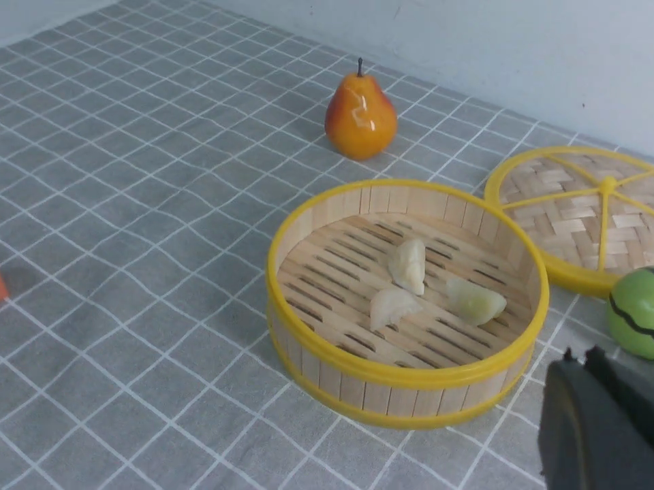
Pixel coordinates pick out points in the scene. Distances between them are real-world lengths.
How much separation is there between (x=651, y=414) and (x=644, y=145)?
0.755 meters

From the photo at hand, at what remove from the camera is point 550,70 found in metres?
0.763

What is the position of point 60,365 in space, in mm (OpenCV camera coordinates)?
(-206, 94, 484)

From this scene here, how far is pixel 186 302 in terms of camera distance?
0.530m

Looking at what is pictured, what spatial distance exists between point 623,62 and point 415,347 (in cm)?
46.5

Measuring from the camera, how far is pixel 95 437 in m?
0.440

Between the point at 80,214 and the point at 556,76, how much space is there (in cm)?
57.4

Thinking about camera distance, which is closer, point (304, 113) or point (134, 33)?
point (304, 113)

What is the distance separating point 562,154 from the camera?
0.687 metres

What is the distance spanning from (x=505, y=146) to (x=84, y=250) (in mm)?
486

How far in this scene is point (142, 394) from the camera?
0.466 meters

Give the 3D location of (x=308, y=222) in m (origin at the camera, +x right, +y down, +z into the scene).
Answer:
(-0.015, -0.019, 0.527)

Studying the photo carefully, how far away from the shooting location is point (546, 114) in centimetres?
80.0

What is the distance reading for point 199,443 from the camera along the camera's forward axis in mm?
436

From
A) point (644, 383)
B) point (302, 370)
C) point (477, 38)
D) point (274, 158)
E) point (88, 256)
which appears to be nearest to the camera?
point (644, 383)

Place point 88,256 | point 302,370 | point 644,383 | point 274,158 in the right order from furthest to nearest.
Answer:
1. point 274,158
2. point 88,256
3. point 302,370
4. point 644,383

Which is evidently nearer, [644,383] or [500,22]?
[644,383]

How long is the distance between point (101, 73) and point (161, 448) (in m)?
0.563

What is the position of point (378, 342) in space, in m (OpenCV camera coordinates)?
(0.039, 0.075, 0.469)

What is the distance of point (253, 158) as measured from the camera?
26.73 inches

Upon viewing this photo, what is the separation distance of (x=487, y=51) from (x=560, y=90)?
10.4 centimetres

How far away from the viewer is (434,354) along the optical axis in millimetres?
452

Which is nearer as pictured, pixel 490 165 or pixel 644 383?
pixel 644 383
